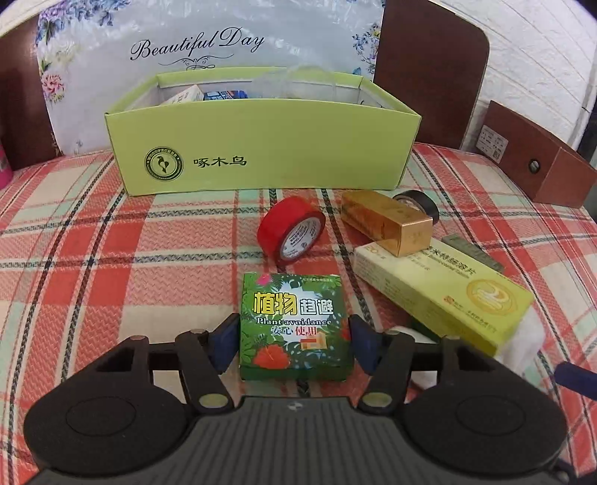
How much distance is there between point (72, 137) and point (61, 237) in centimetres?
22.6

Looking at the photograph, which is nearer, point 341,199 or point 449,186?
point 341,199

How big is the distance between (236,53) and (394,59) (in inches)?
8.61

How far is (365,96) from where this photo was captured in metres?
0.312

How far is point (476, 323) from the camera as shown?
0.115m

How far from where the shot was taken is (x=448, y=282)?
14.9 centimetres

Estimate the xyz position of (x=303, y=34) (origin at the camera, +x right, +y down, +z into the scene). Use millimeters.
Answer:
(12, -275, 270)

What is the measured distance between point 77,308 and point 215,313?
109 millimetres

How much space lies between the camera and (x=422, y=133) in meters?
0.399

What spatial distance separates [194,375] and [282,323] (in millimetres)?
68

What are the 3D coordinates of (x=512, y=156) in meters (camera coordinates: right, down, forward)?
(0.380, -0.167, 0.352)

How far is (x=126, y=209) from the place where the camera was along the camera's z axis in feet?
0.723

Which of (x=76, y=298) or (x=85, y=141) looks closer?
(x=76, y=298)

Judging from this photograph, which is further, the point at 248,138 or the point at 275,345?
the point at 248,138

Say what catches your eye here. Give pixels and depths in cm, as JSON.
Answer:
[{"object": "green bin", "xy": [261, 149], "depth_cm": 22.3}, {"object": "plaid tablecloth", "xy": [112, 269], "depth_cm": 17.8}, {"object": "small green box", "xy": [296, 328], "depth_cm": 13.3}]

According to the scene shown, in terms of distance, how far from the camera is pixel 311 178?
9.99 inches

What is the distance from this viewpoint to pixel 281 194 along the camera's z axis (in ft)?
0.831

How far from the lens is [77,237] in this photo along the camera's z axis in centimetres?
19.3
